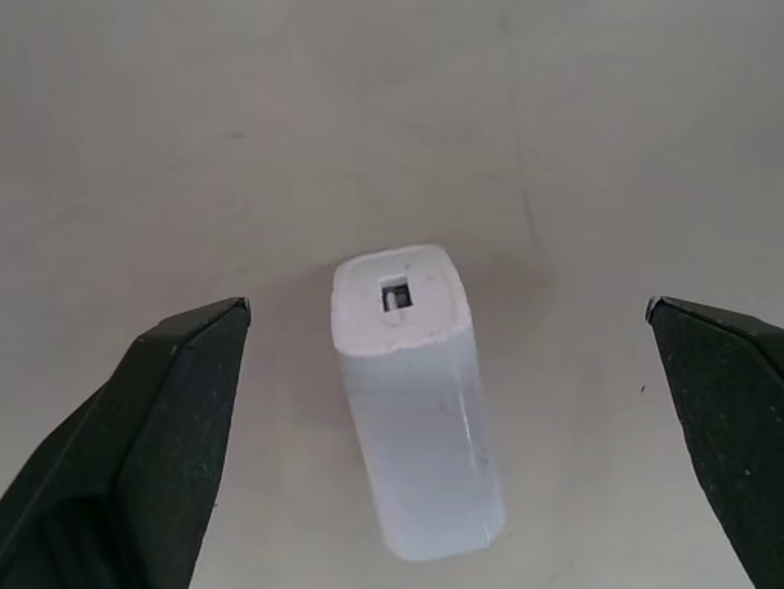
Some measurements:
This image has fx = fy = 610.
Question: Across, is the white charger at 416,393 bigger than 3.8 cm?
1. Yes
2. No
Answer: 2

